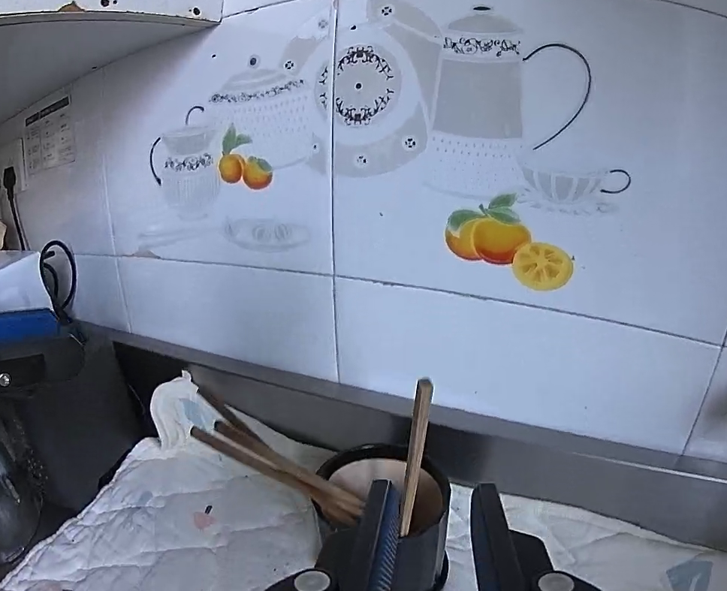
Query: So how far away from us is the spot at pixel [544, 349] in this picture, in meters? Just the number.
Result: 0.342
Query: For the spot at pixel [161, 366] and the spot at pixel [58, 490], whose distance to the camera is larger?
Result: spot at pixel [161, 366]
Query: What's the range from the camera to the spot at pixel [380, 66], in meters? Just the number.
Result: 0.326
Query: Is the spot at pixel [110, 129] more distant from the camera than 0.3 metres?
Result: yes
Query: At what distance from the camera does the spot at pixel [330, 272] appear, in meters? Just the number.
Result: 0.406
Query: What is the depth value of the spot at pixel [541, 83], in meters? Just the number.
Result: 0.281
